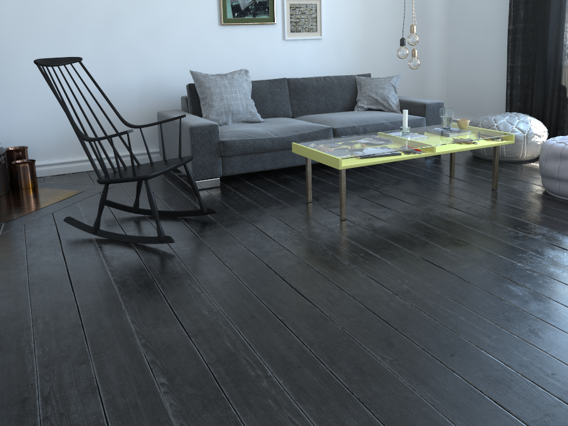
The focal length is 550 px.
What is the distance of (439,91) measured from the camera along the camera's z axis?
20.6ft

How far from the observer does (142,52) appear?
15.5ft

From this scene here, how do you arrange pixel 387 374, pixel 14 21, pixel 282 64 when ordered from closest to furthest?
pixel 387 374
pixel 14 21
pixel 282 64

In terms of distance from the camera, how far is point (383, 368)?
1.89 m

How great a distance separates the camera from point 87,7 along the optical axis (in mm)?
4432

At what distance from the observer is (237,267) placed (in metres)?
2.73

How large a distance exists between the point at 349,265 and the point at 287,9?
11.0 ft

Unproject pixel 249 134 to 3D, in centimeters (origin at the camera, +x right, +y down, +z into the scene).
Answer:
(-26, -60, 417)

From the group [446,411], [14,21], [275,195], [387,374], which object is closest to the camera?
[446,411]

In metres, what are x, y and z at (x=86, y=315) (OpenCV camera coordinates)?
(-0.80, 0.41, 2.32)

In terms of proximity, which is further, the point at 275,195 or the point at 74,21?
the point at 74,21

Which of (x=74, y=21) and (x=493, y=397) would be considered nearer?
(x=493, y=397)

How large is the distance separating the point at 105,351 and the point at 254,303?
608mm

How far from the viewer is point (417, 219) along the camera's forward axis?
3301 mm

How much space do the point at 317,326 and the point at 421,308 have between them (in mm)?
436

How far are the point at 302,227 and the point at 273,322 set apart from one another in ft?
3.59

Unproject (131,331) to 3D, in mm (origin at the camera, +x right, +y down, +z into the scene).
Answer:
(-580, 445, 2188)

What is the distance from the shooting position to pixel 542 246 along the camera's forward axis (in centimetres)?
285

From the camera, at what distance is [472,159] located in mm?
4761

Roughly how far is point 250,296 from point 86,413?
0.85 meters

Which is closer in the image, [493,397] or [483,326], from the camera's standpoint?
[493,397]

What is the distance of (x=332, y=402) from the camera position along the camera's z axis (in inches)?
68.5

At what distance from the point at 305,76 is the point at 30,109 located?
8.35ft
